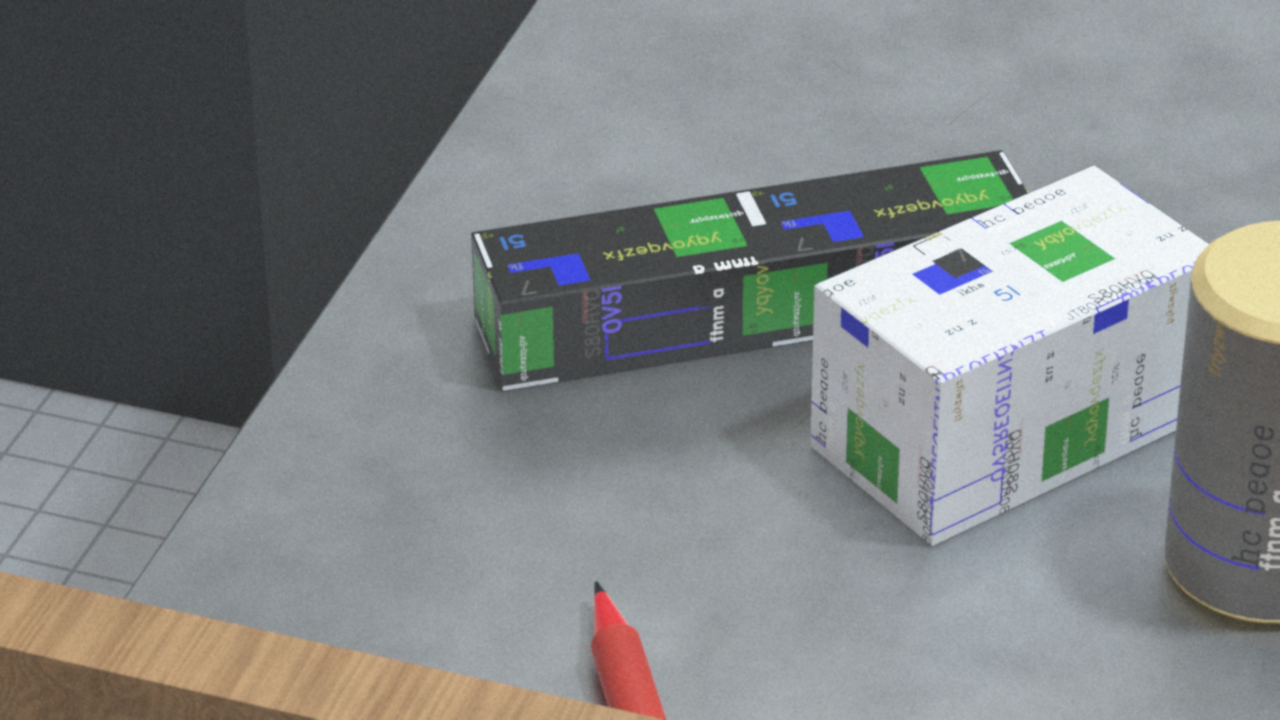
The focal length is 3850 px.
Let me know how far beyond the box at pixel <705, 266> the spot at <37, 159> sits along the viewing direction. I need it in metres.
Around 0.98 metres
Now determine: the spot at <1151, 422> or the spot at <205, 705>, which is farther from the camera?
The spot at <1151, 422>
Taking depth into account, what's the distance between the spot at <37, 159> and the box at pixel <705, 266>, in metres?
Around 1.06 metres
How much distance separates the camera from the spot at <1196, 530>, in metres?
Around 1.26 metres
So how far away from us is the spot at <649, 616> in this picture, in metres?
Around 1.28 metres
depth of the spot at <862, 303>
I need it in metres.
Around 1.30 metres
Tell me the distance from the viewpoint to the spot at <1086, 56>. I need it in metres.
Around 1.56 metres
Using depth, how far is the spot at <862, 303> from the spot at <1151, 422>, in metres?
Around 0.12 metres
